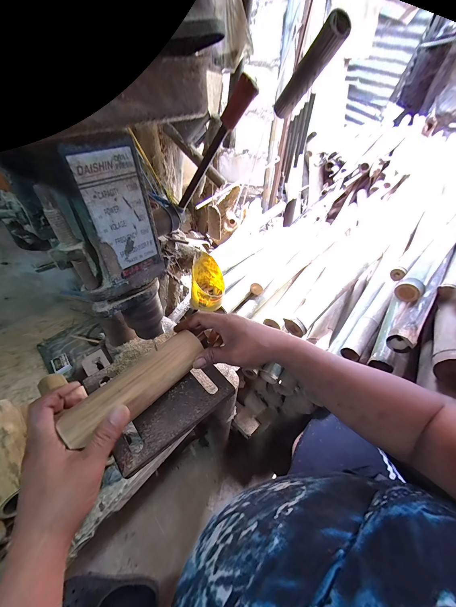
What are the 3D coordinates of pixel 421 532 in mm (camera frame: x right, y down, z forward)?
(165, 197, 201)

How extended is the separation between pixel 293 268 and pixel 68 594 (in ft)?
4.416

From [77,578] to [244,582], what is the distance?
0.770 metres

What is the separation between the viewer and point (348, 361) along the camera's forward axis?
0.343 meters

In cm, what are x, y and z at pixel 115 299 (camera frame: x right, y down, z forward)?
(-10.0, -0.3, 20.7)

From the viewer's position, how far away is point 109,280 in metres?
0.186

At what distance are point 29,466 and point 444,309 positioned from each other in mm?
787

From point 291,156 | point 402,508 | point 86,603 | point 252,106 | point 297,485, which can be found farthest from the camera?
point 252,106

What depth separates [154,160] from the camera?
1.983 ft

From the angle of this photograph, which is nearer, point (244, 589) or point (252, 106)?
point (244, 589)

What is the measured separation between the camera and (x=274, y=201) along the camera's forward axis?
2003 mm

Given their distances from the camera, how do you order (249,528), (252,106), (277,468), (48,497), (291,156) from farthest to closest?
1. (252,106)
2. (277,468)
3. (291,156)
4. (249,528)
5. (48,497)

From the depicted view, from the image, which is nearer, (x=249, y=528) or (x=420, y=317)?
(x=249, y=528)

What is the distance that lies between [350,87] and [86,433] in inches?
117.12

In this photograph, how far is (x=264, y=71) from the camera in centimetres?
143.6

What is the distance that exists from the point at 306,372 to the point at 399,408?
0.385ft

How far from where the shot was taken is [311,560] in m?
0.228

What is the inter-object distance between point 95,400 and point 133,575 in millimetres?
808

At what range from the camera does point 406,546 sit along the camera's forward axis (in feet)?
0.645

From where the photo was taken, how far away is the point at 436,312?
0.592m

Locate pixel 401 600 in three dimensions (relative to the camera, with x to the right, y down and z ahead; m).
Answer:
(0.127, 0.218, 0.171)

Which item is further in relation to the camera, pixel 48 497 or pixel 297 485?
pixel 297 485

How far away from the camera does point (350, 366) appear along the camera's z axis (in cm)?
33.2
